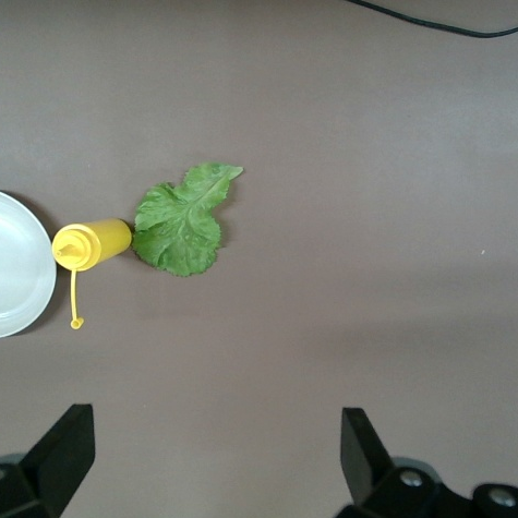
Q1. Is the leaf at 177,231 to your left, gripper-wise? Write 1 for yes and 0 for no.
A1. 1

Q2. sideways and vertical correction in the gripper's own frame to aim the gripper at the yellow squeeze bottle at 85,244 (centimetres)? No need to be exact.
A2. Move the gripper 15 centimetres to the left and 5 centimetres up.

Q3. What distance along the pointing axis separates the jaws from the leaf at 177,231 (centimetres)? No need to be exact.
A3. Approximately 39 centimetres.

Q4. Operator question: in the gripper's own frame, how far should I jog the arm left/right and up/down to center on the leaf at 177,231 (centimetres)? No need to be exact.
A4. In the end effector's frame, pointing the fingers straight at the leaf at 177,231 calls for a shift of 8 centimetres to the left and 6 centimetres up.

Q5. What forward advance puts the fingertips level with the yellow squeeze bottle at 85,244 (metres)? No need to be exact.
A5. 0.25 metres from the fingertips.

